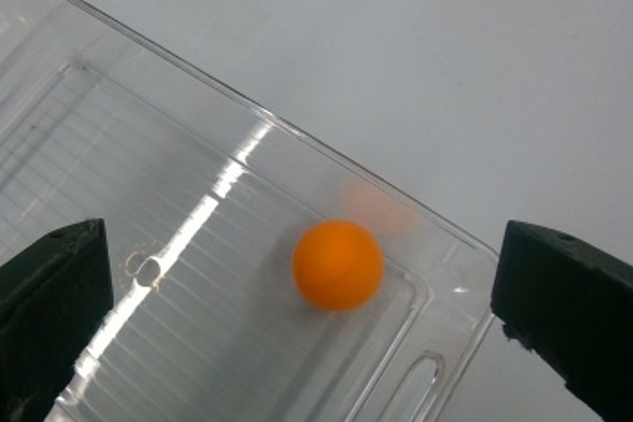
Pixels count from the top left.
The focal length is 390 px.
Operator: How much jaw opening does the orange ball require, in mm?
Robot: 39 millimeters.
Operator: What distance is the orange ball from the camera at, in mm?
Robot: 160 millimeters.
